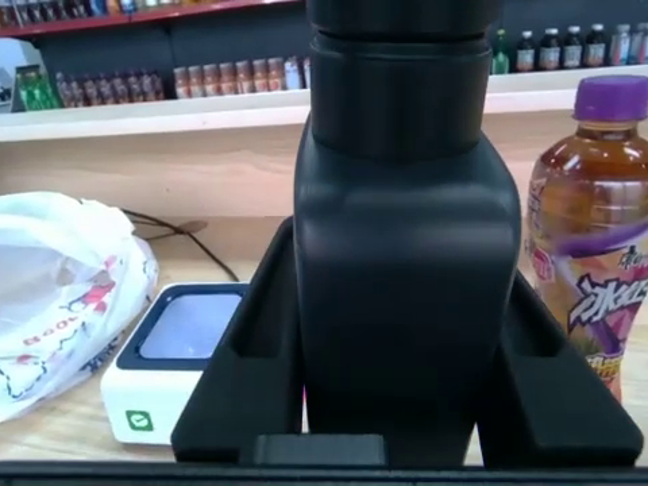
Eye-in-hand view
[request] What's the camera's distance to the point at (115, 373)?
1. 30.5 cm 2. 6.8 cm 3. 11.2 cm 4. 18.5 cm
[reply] 1.
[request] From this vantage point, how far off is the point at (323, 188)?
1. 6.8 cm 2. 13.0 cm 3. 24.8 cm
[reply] 1.
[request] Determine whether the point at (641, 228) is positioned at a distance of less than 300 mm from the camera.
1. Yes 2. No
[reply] 1.
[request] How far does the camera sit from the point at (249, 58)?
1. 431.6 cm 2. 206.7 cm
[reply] 2.
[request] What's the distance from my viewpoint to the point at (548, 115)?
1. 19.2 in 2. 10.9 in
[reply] 1.
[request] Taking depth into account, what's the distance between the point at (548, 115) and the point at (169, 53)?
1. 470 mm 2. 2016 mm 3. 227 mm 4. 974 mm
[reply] 2.
